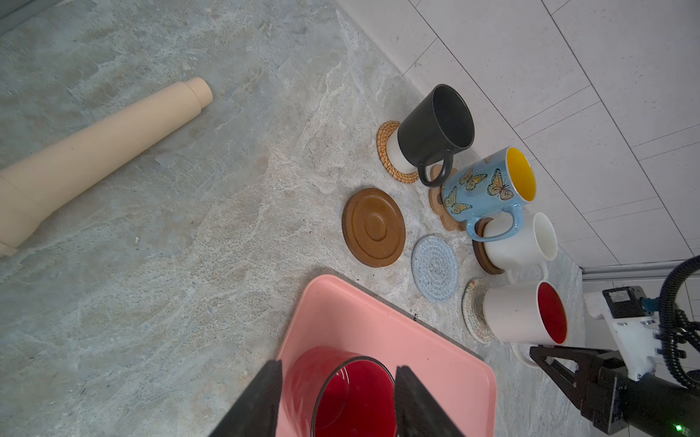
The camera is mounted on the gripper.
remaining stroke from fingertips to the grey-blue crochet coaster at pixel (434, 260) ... 11.1 inches
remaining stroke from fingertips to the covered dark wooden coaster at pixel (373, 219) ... 10.6 inches
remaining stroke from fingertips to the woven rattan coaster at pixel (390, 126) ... 15.5 inches
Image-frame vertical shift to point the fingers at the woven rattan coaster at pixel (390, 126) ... Up
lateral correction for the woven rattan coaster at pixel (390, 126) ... Right by 3.8 inches
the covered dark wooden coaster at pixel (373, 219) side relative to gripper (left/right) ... Right
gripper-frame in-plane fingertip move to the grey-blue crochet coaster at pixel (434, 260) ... Right by 6.5 inches, down by 5.3 inches
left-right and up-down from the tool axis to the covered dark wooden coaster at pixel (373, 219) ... Right by 2.2 inches, down by 2.3 inches
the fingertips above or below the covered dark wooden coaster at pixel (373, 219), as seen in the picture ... Below
